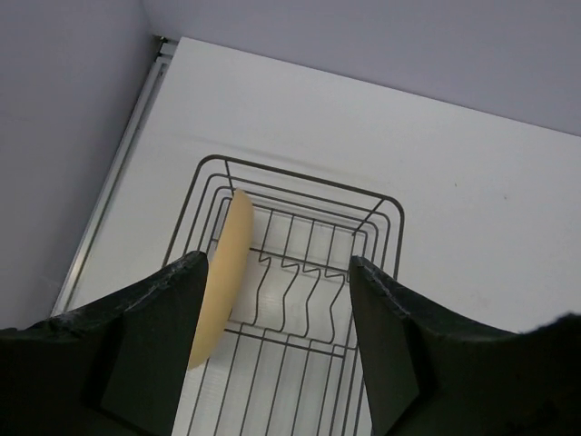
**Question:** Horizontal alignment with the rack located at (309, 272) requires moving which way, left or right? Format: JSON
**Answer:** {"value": "right"}

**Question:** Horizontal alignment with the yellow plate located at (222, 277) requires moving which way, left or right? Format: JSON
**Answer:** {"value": "left"}

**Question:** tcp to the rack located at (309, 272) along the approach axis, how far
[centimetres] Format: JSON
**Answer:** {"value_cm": 18.0}

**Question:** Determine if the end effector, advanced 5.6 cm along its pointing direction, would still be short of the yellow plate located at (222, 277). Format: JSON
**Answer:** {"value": true}

